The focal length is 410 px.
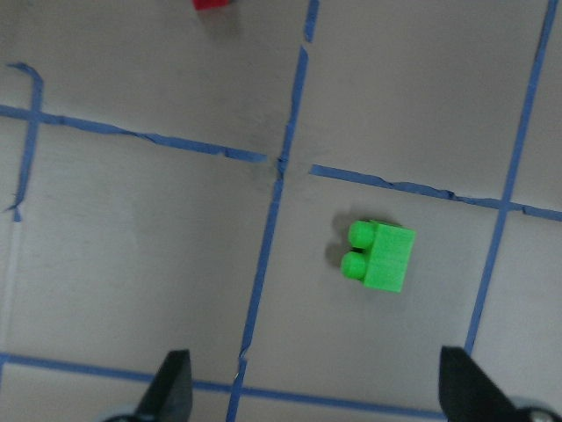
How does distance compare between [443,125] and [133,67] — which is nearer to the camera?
[133,67]

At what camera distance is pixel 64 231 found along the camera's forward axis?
1.303 ft

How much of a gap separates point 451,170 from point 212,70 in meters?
0.260

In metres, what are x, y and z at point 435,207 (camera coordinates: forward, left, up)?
(0.422, -0.156, 0.000)

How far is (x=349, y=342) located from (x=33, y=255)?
0.333 metres

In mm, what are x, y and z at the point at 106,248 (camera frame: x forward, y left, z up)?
(402, 178, -40)

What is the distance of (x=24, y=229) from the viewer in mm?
394

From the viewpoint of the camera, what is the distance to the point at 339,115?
15.85 inches

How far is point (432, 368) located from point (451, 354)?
0.347 meters

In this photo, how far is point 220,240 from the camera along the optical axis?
410 mm

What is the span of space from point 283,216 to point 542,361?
336 millimetres

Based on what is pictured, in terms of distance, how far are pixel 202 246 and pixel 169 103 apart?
0.143 metres

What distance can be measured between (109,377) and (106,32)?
1.123ft

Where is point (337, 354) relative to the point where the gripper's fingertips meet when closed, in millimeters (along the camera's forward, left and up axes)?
(274, -44, -96)

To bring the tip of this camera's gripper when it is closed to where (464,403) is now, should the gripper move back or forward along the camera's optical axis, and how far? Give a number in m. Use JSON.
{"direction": "back", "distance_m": 0.035}

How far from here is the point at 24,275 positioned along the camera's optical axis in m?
0.400

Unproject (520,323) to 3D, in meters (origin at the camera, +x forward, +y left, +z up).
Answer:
(0.445, -0.258, -0.127)

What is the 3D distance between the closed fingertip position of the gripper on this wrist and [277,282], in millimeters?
261

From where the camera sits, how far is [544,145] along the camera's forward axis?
42.3 cm

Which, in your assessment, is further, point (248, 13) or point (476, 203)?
point (476, 203)

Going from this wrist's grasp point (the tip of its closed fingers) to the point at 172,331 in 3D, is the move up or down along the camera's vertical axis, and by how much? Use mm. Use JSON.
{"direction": "down", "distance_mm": 66}

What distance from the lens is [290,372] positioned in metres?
0.432

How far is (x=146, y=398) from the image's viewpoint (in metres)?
0.113

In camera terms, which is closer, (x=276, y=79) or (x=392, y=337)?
(x=276, y=79)

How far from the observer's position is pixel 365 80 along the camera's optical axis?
0.400 metres
